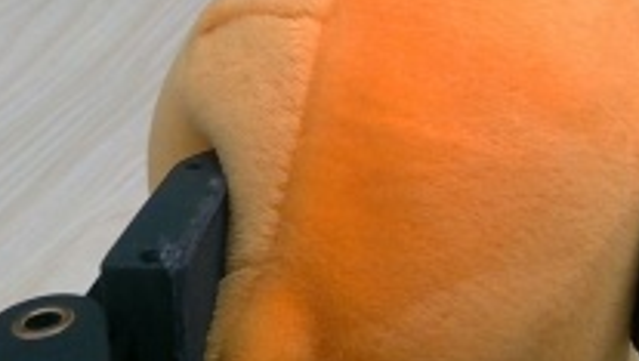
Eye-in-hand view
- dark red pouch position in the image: Not in the image.
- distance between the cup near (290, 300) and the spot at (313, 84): No cup visible.
